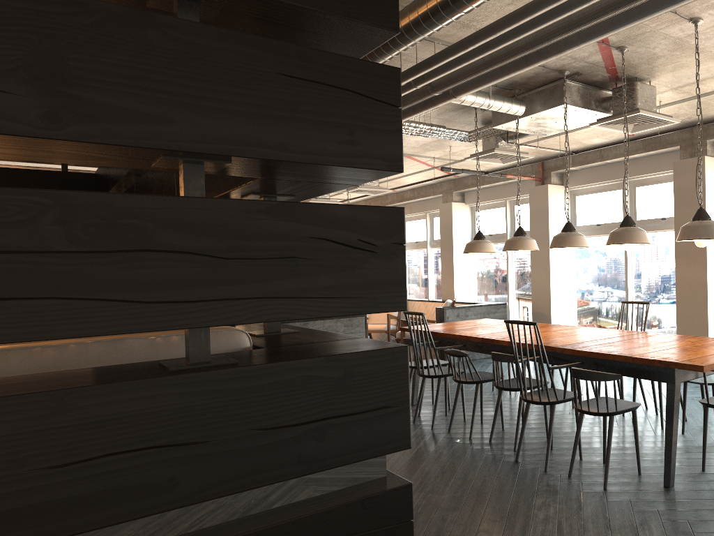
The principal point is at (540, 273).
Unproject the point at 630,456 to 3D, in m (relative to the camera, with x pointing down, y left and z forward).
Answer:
(1.33, -0.66, 4.23)

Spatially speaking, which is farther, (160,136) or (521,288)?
(521,288)

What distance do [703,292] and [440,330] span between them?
3244 mm

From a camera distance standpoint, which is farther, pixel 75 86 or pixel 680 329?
pixel 680 329

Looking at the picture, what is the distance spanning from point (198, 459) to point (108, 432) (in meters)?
0.18

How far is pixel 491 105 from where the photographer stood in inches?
205

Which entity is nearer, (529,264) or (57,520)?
(57,520)

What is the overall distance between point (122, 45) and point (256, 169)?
39 centimetres

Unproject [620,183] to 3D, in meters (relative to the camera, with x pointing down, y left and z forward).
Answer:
(-1.34, -1.18, 8.66)

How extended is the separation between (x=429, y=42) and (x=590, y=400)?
113 inches

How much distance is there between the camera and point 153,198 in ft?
4.02

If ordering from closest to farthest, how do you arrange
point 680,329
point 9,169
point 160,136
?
point 160,136
point 9,169
point 680,329

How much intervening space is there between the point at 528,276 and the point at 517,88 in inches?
202

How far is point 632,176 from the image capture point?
27.2 feet

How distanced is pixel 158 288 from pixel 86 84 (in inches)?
16.7

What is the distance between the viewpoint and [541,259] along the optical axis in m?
9.22

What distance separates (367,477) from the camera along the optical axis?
5.23 feet

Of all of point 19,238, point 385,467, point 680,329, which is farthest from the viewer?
point 680,329

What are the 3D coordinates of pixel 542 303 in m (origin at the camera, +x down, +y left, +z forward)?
(0.48, -0.02, 9.24)

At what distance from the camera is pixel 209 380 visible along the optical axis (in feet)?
4.25

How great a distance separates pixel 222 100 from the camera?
132 centimetres

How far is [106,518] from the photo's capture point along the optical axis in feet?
3.84

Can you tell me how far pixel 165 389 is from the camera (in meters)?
1.24
